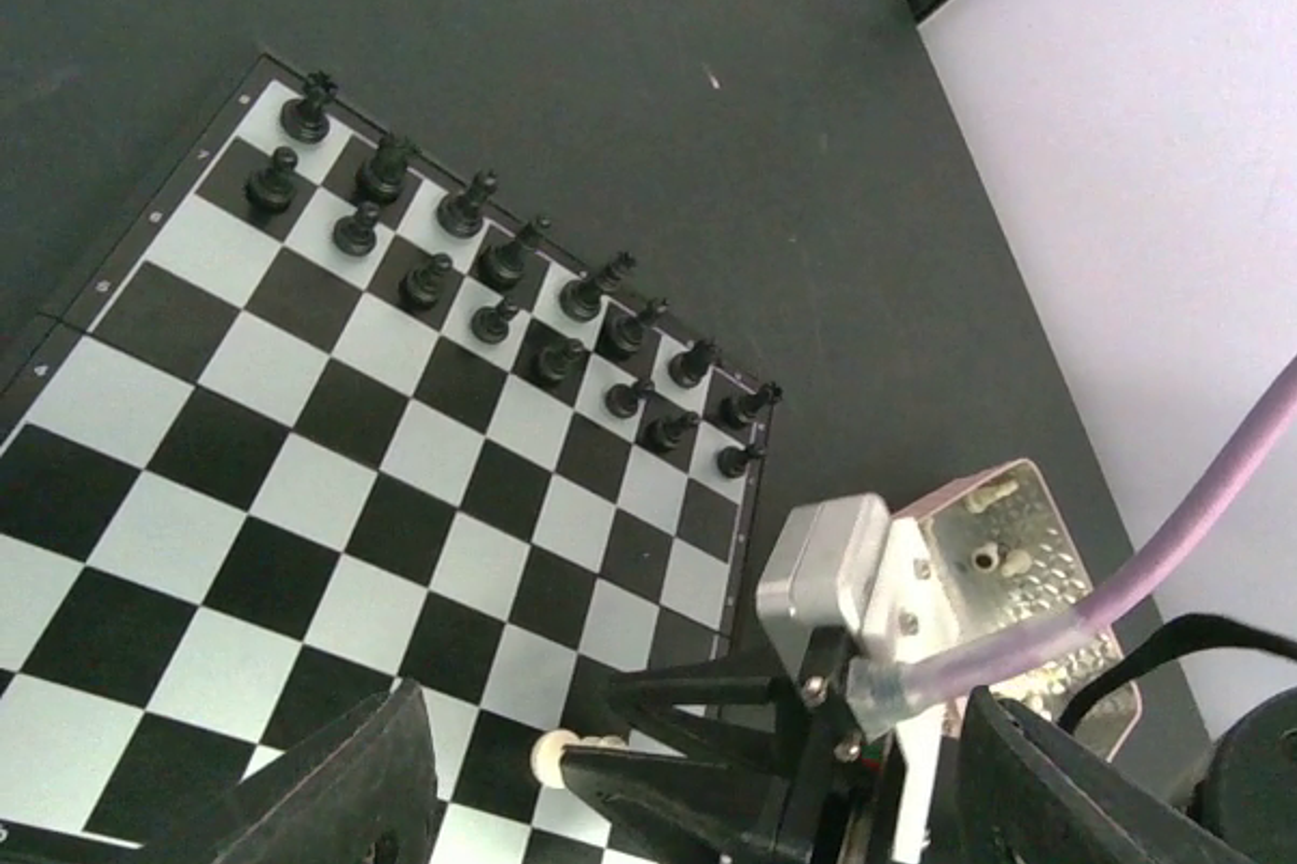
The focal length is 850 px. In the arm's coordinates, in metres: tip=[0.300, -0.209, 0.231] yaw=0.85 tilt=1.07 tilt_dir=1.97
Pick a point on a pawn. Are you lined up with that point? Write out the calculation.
Pawn: pixel (270, 186)
Spot straight below the gripper: (259, 816)
Offset right in the picture ≈ -0.045 m
Offset up in the picture ≈ 0.204 m
Picture right, in the arm's axes = (cos(yaw), sin(yaw)) = (cos(0.85), sin(0.85)) = (0.660, 0.751)
Picture up, in the arm's axes = (-sin(yaw), cos(yaw)) = (-0.751, 0.660)
Move = offset right × picture right + offset up × picture up = -0.045 × (0.660, 0.751) + 0.204 × (-0.751, 0.660) = (-0.183, 0.101) m
New position = tip + move = (0.300, -0.209) + (-0.183, 0.101) = (0.117, -0.108) m
Distance to move = √((-0.183)² + 0.101²) = 0.209 m
Lined up (within 0.02 m)? 0.209 ≥ 0.02, so no
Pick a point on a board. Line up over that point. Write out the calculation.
Board: pixel (289, 498)
Spot straight below the gripper: (259, 816)
Offset right in the picture ≈ -0.012 m (as if seen from straight overhead; perspective puts the point's pixel right of the landing spot)
Offset up in the picture ≈ 0.096 m
Picture right, in the arm's axes = (cos(yaw), sin(yaw)) = (cos(0.85), sin(0.85)) = (0.660, 0.751)
Picture up, in the arm's axes = (-sin(yaw), cos(yaw)) = (-0.751, 0.660)
Move = offset right × picture right + offset up × picture up = -0.012 × (0.660, 0.751) + 0.096 × (-0.751, 0.660) = (-0.080, 0.054) m
New position = tip + move = (0.300, -0.209) + (-0.080, 0.054) = (0.220, -0.155) m
Distance to move = √((-0.080)² + 0.054²) = 0.097 m
Lined up before moving (within 0.02 m)? 0.097 ≥ 0.02, so no
